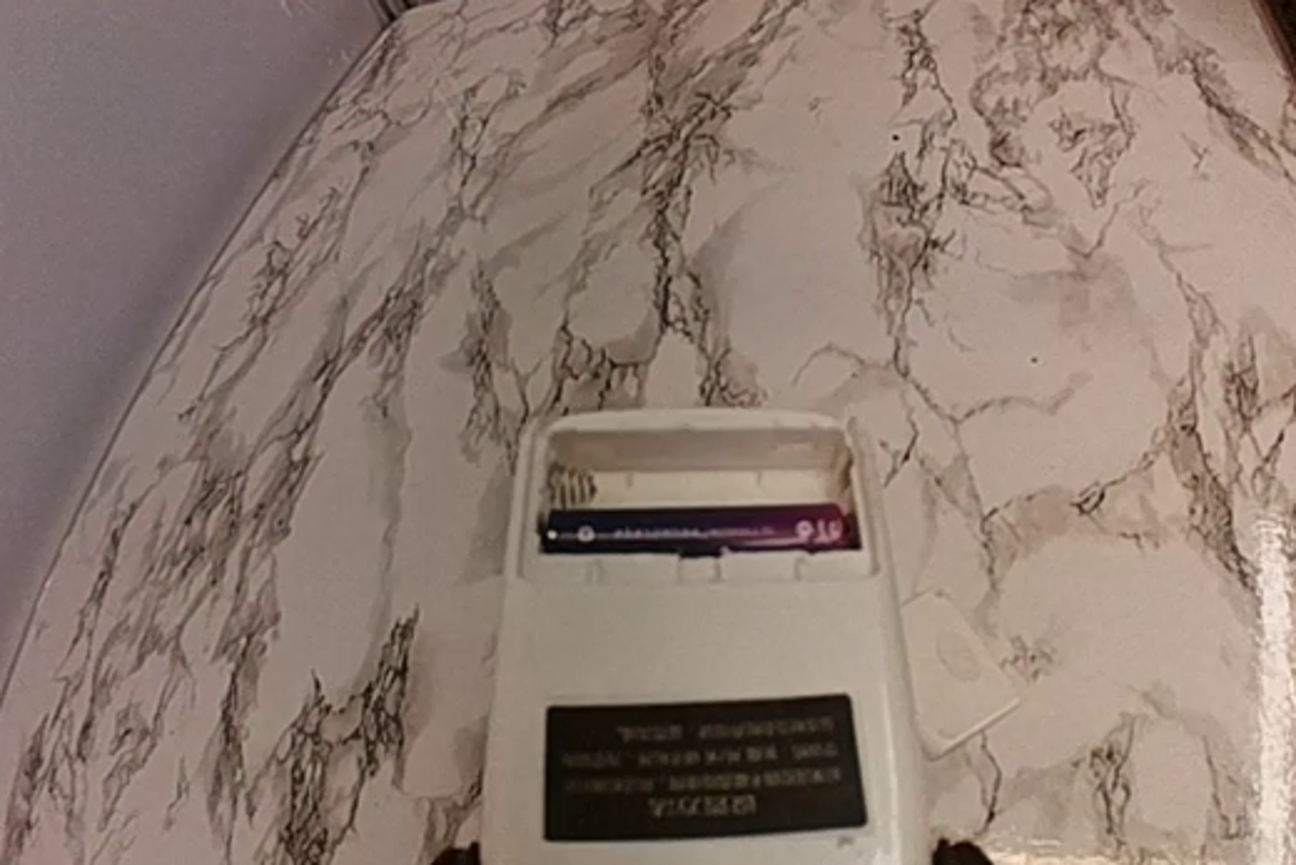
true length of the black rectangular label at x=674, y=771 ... 4 centimeters
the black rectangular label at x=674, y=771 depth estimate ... 9 centimeters
